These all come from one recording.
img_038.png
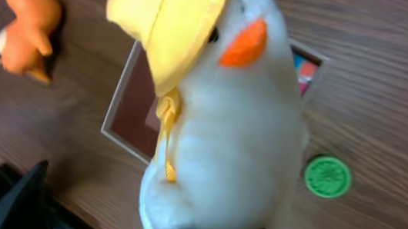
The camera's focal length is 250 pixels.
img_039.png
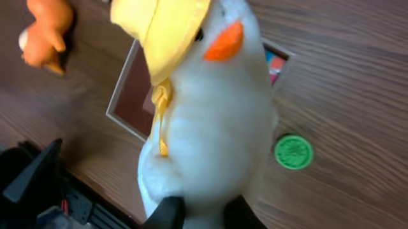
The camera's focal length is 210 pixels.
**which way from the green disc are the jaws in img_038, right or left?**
Left

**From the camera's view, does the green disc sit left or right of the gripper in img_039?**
Right

